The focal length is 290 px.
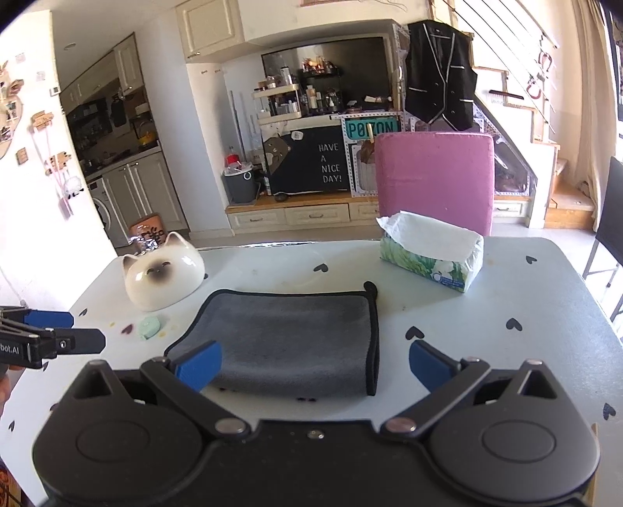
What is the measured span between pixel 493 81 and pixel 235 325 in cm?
193.3

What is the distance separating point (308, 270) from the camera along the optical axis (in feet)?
1.758

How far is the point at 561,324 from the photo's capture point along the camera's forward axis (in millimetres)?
319

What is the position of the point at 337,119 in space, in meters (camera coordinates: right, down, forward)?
(0.125, -0.971, 1.686)

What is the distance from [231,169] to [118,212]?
4.504ft

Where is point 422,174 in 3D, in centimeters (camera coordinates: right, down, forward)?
(60.7, -55.4, 153.3)

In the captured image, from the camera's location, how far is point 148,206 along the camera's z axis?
2.290 m

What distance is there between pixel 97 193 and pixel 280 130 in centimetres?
203.8

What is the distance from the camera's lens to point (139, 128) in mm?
1930

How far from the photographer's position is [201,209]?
7.283 feet

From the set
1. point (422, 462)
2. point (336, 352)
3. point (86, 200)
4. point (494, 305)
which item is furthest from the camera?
point (86, 200)

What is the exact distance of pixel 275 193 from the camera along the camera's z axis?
6.991 ft

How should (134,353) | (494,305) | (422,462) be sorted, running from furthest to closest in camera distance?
(134,353), (494,305), (422,462)

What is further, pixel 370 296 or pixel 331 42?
pixel 331 42

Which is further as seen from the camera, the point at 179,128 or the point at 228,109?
the point at 228,109

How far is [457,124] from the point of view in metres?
1.454

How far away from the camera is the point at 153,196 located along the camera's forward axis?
2.228 m

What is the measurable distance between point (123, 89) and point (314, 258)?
238.9 centimetres

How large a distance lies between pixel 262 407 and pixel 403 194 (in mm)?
1537

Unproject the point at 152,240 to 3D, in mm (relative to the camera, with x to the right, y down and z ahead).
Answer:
(-315, -56, 486)

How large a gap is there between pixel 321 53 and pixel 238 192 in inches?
49.93

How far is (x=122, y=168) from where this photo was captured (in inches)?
81.70

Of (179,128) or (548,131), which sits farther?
(179,128)
